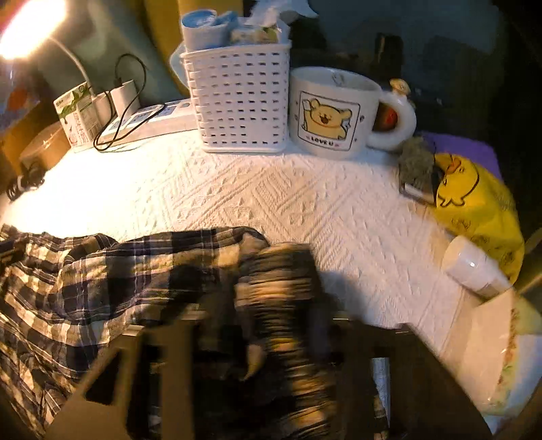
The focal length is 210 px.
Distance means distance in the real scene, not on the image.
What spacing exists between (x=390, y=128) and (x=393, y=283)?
0.176 metres

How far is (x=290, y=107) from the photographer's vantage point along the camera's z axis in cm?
18.4

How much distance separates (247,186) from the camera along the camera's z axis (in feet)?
0.606

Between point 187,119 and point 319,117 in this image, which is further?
point 187,119

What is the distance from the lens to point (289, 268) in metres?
0.104

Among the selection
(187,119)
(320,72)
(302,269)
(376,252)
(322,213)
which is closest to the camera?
(302,269)

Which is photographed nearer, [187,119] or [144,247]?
[144,247]

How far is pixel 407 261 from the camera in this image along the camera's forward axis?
134mm

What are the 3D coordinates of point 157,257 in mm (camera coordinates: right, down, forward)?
(-69, 22, 117)

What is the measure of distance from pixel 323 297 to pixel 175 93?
13.25 inches

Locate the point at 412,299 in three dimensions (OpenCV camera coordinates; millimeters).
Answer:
(105, 56, 117)

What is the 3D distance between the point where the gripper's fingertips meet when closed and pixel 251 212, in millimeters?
60

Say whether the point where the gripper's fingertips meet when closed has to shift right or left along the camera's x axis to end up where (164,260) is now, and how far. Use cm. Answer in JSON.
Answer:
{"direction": "left", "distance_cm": 6.4}

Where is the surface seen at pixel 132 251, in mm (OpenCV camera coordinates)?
(-88, 19, 115)

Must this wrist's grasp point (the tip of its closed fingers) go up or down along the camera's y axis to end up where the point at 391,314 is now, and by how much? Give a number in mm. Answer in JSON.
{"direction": "down", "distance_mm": 25}

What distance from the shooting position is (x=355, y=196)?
0.574 ft

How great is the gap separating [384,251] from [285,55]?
0.177m

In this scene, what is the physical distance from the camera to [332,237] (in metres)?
0.151

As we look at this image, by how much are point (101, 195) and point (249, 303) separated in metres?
0.213

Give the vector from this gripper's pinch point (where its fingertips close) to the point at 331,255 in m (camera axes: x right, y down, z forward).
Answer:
(0.044, -0.014, 0.013)

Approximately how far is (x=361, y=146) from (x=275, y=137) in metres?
0.092

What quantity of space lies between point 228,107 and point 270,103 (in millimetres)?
40

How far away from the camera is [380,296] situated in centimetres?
12.1

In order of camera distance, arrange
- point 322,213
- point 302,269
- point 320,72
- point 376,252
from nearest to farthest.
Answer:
point 302,269 < point 376,252 < point 322,213 < point 320,72

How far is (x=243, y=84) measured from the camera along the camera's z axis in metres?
0.154

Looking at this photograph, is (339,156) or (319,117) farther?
(339,156)

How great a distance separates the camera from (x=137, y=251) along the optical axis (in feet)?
0.380
